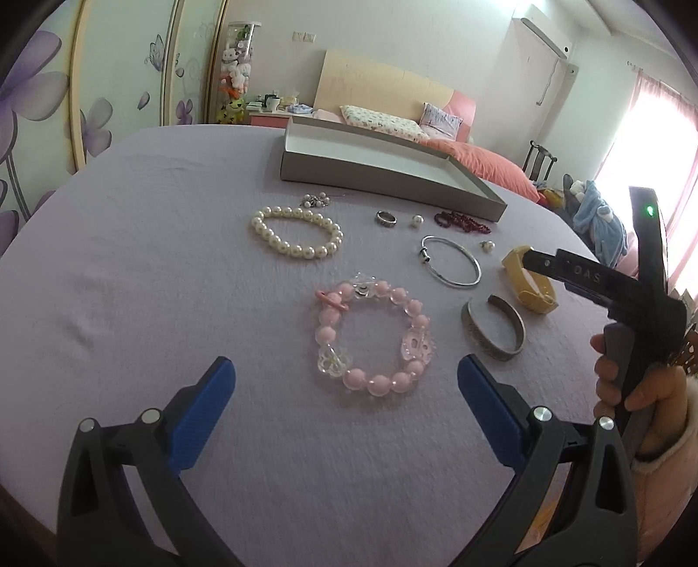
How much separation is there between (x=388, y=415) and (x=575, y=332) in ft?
0.903

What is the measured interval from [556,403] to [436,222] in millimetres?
236

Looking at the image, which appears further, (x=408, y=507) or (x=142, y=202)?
(x=142, y=202)

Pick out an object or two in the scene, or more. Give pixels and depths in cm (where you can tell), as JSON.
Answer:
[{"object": "pink bead bracelet", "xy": [374, 338]}, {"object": "table", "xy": [130, 261], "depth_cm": 15.2}]

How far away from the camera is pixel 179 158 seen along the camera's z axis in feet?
0.904

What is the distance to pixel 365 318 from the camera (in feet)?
0.573

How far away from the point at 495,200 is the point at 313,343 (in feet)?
1.241

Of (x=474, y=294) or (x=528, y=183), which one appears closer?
(x=474, y=294)

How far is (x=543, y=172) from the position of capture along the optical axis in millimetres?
2215

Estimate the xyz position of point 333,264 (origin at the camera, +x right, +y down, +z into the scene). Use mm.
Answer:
(-10, -15, 202)

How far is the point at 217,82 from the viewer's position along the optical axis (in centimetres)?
144.8

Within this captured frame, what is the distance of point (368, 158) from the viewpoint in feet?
1.308

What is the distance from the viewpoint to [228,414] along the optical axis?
4.35 inches

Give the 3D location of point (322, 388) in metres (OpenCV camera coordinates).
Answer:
(-0.014, 0.055, 0.135)

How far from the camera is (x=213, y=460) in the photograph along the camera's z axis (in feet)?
0.303

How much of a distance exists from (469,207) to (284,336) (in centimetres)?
31.6

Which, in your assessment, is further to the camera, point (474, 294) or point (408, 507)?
point (474, 294)

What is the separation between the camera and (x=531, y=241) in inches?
14.69
